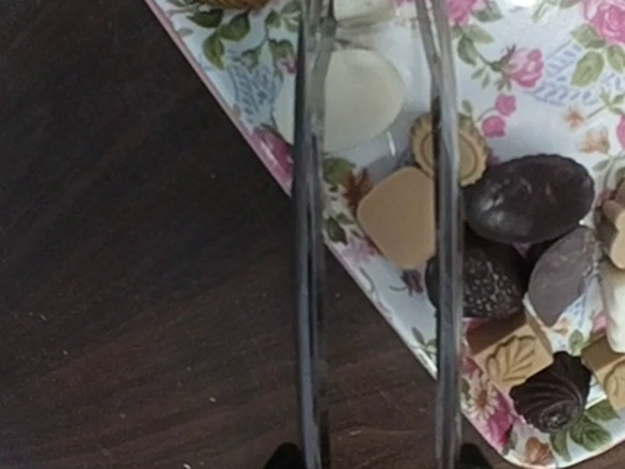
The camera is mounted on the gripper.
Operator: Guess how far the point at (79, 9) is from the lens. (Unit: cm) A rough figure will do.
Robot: 17 centimeters
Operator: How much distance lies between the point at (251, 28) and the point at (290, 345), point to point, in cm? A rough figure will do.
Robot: 11 centimeters
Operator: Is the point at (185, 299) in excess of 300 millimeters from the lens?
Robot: no
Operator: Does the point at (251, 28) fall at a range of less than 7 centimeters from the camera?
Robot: no
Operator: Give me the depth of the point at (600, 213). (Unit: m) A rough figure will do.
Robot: 0.13 meters
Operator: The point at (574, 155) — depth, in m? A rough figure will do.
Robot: 0.13 meters
